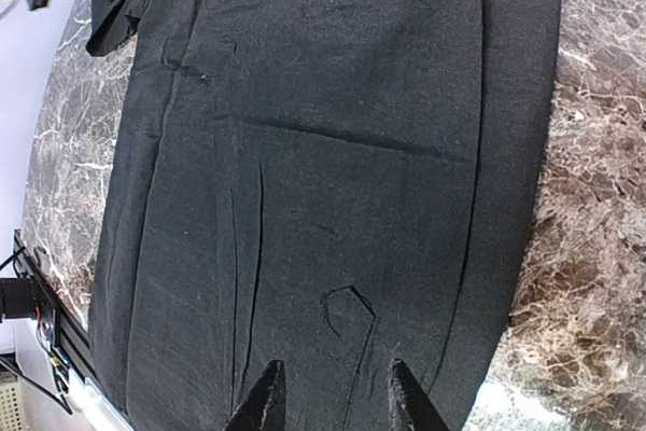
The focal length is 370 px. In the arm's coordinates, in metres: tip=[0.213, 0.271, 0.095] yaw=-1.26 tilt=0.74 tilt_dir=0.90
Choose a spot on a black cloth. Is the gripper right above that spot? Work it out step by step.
Black cloth: pixel (328, 152)
Where the gripper would land: (416, 319)
Offset right in the picture ≈ -0.046 m
Offset up in the picture ≈ 0.086 m
Picture right, in the arm's axes = (cos(yaw), sin(yaw)) = (cos(-1.26), sin(-1.26)) = (0.306, -0.952)
Picture up, in the arm's axes = (-sin(yaw), cos(yaw)) = (0.952, 0.306)
Move = offset right × picture right + offset up × picture up = -0.046 × (0.306, -0.952) + 0.086 × (0.952, 0.306) = (0.068, 0.070) m
Goal = tip + move = (0.213, 0.271) + (0.068, 0.070) = (0.281, 0.341) m
Distance to move = √(0.068² + 0.070²) = 0.098 m
Lined up (within 0.02 m)? 0.098 ≥ 0.02, so no
